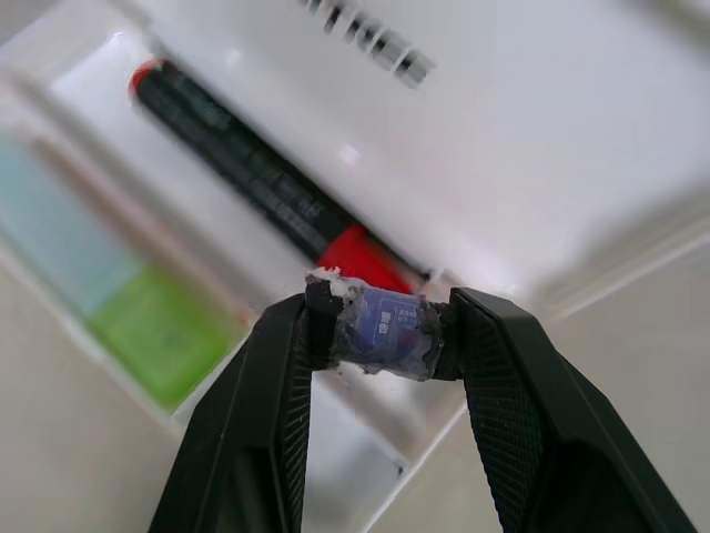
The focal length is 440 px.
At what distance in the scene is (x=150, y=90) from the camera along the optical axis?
0.154 meters

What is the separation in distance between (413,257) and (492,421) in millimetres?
78

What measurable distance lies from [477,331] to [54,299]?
143 mm

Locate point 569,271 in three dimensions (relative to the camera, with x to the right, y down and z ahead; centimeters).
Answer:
(6.7, 0.2, 13.4)

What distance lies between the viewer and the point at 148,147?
16.6 cm

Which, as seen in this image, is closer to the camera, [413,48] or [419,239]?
[413,48]

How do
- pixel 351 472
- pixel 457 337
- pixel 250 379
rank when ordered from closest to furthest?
1. pixel 250 379
2. pixel 457 337
3. pixel 351 472

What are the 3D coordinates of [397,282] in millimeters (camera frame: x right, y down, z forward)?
(15, 5, 141)

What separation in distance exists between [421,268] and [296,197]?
4.8 cm

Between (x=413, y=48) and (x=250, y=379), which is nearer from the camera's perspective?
(x=250, y=379)

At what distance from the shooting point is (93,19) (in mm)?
179

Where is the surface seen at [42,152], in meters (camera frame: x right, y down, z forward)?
(-0.116, -0.043, 0.164)

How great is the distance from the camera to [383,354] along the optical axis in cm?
8.9

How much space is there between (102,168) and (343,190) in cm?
9.3

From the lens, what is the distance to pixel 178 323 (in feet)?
0.464

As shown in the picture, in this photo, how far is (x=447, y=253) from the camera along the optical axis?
14.6cm

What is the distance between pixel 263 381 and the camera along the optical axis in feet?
0.217

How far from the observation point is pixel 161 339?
0.140m

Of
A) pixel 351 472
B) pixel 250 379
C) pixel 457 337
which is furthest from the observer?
pixel 351 472

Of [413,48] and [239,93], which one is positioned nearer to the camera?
[413,48]

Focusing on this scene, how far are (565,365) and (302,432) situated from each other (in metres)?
0.044

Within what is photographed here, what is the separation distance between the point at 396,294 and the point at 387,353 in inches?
0.50

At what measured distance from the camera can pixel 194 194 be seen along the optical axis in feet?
0.530
